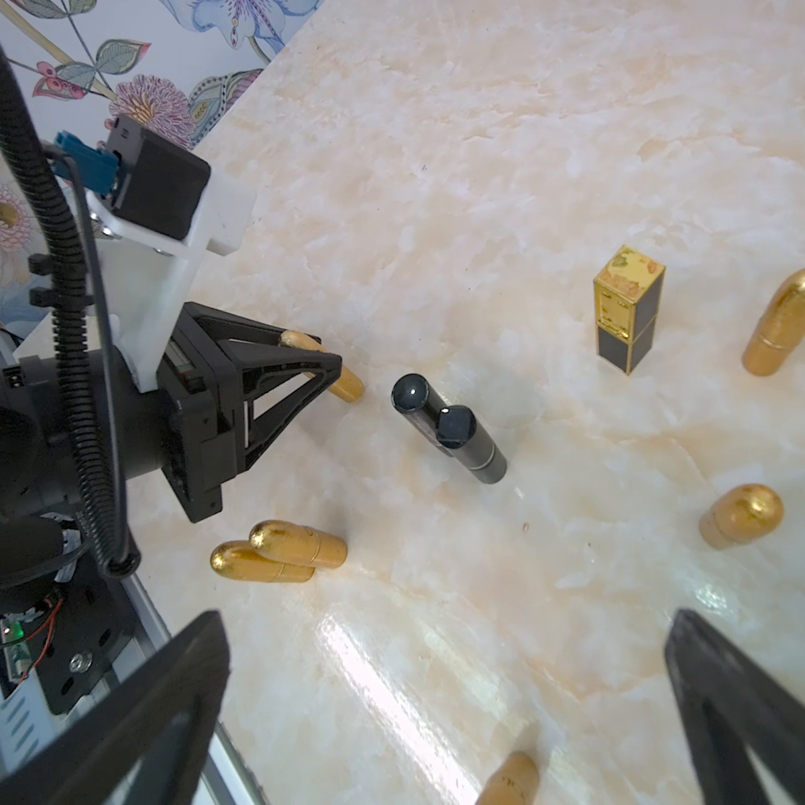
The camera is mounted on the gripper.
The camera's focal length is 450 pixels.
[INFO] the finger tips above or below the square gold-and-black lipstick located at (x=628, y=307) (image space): Below
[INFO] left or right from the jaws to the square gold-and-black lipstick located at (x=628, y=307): Right
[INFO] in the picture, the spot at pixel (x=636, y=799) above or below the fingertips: Below
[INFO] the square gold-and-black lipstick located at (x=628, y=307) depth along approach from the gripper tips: 14 cm
